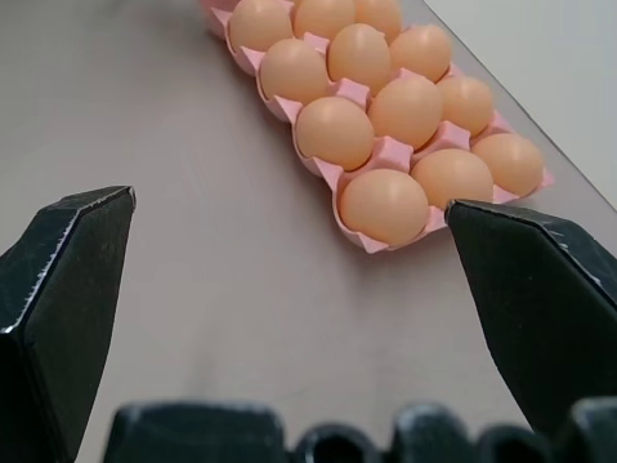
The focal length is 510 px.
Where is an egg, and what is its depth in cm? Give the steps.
Location: (383, 204)
Endpoints: (345, 188), (426, 221)
Size in the image = sqrt((426 - 345)^2 + (221 - 188)^2) = 87 px
Actual size ≈ 4.1 cm
Distance = focal length * actual size / size in the image = 510 * 4.1 / 87 = 24.0 cm
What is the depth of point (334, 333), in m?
0.219
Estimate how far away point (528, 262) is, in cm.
7.5
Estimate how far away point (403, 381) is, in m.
0.209
